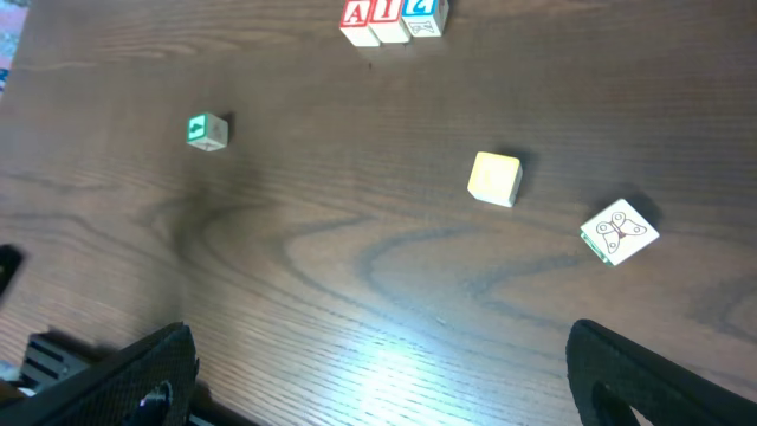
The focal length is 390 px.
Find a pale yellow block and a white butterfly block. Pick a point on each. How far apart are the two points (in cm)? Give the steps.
Pale yellow block: at (498, 172), depth ≈ 26.2 cm
White butterfly block: at (619, 232), depth ≈ 22.8 cm
Gap in the image plane ≈ 7.3 cm
Depth gap = 26.2 - 22.8 = 3.4 cm
Straight-line distance = √(gap in the image plane² + depth gap²) = √(7.3² + 3.4²) = 8.1 cm
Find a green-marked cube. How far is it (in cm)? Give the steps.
Pixel: (206, 126)
Edge pixels: (187, 131), (227, 131)
Span in pixels = 227 - 187 = 40 px
Real span ≈ 4.0 cm
Distance = focal length × real span / span in pixels = 390 × 4.0 / 40 = 39.0 cm
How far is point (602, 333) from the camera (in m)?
0.08
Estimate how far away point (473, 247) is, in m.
0.29
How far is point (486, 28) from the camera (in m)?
0.32
